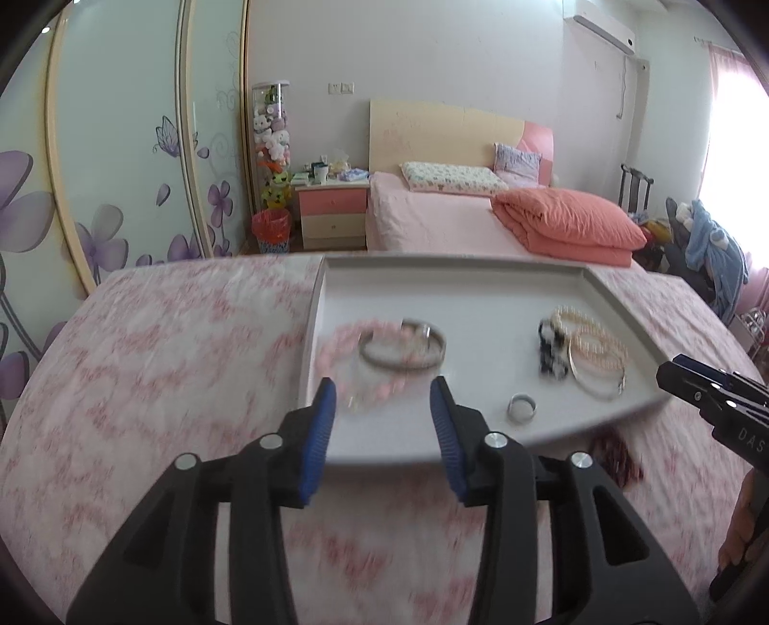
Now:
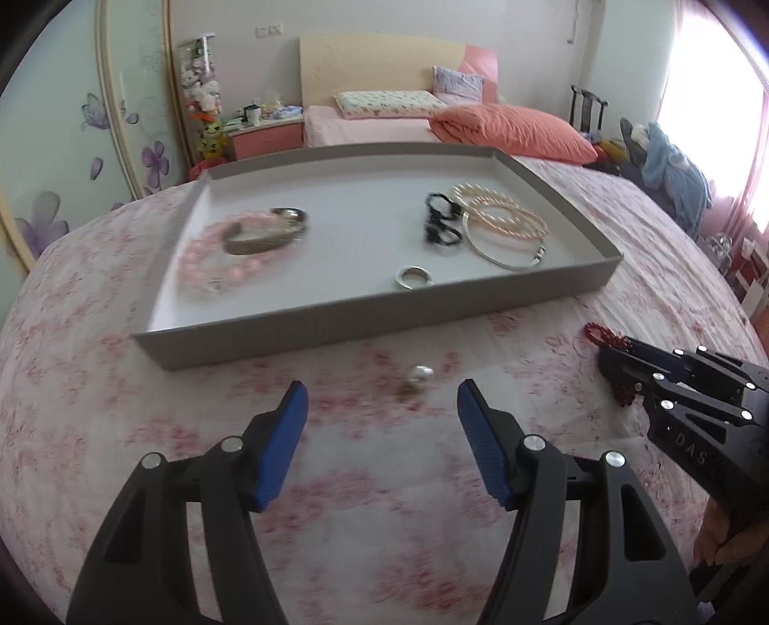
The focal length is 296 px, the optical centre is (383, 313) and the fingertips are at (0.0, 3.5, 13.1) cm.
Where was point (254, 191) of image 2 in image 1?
[372, 291]
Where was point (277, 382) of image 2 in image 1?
[433, 500]
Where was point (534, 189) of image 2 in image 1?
[614, 312]
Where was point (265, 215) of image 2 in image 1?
[398, 329]
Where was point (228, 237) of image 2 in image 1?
[361, 346]
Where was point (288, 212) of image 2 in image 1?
[423, 331]
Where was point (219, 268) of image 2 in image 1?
[360, 382]
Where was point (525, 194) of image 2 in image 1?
[607, 317]
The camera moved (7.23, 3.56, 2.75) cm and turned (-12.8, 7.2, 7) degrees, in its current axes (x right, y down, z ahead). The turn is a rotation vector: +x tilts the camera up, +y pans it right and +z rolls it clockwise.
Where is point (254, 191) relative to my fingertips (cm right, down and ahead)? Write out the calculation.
Match in image 1: (372, 291)
Lens distortion: too large to triangulate
Estimated depth ≈ 25.2 cm
Right of the camera ≈ -12.7 cm
Down from the camera ≈ -12.0 cm
From the fingertips = (right, down, depth) − fingertips = (-12.7, -12.0, 25.2) − (0.0, 3.5, 13.1) = (-12.7, -15.5, 12.1) cm
Between the fingers? no
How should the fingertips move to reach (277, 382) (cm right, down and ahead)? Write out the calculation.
Match in image 1: (433, 500)
Lens distortion: too large to triangulate
Estimated depth ≈ 13.7 cm
Right of the camera ≈ -5.2 cm
Down from the camera ≈ 3.4 cm
From the fingertips = (right, down, depth) − fingertips = (-5.2, 3.4, 13.7) − (0.0, 3.5, 13.1) = (-5.2, -0.1, 0.6) cm
Between the fingers? no
